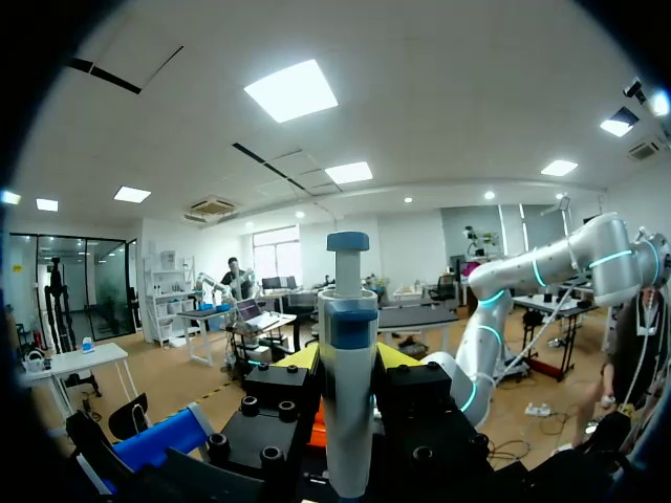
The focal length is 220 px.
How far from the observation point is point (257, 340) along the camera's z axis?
2.82 metres

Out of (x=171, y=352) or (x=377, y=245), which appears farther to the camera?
(x=377, y=245)

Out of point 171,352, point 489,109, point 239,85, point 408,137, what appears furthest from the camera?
point 171,352

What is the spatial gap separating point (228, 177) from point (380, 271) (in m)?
3.83

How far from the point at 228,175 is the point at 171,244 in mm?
2596

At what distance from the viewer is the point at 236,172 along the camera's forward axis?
2.56 meters

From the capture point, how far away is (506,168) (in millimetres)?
2702

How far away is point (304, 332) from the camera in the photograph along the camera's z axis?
12.717ft

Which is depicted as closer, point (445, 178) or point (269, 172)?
point (269, 172)

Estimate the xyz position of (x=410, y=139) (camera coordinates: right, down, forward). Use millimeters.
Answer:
(742, -1430, 2236)

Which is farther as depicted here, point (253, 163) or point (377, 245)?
point (377, 245)

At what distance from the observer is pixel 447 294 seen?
4.39 meters

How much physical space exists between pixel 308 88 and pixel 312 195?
2.71 m

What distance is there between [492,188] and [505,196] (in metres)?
0.90

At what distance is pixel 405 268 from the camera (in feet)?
16.76

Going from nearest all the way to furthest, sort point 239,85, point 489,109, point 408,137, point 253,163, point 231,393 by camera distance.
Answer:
point 239,85, point 489,109, point 231,393, point 408,137, point 253,163

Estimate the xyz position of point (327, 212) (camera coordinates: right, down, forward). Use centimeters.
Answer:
(-41.8, -111.6, 482.7)

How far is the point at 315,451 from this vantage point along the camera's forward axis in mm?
444

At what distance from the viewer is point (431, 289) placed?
4380 mm

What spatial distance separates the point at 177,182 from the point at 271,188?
1.54m

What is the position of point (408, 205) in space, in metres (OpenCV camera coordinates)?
(1.396, -1.286, 4.802)

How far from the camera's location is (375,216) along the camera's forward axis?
5.29 metres

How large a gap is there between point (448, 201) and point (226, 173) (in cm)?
435.1
